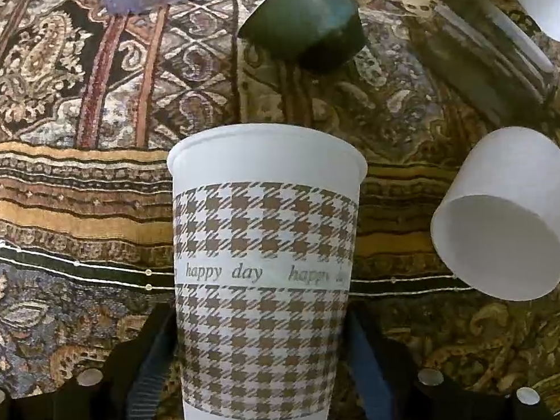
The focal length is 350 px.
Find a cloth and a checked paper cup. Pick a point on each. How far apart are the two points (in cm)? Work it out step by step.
Cloth: at (59, 102), depth ~ 17.5 cm
Checked paper cup: at (265, 200), depth ~ 9.5 cm
Difference across the image ~ 13.6 cm
Depth difference = 17.5 - 9.5 = 8.0 cm
Distance = sqrt(difference across the image**2 + depth difference**2) = sqrt(13.6**2 + 8.0**2) = 15.8 cm
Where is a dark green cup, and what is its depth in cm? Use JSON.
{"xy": [309, 23], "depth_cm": 15.4}
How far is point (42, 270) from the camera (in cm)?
14.5
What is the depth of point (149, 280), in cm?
14.8
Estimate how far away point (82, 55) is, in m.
0.19
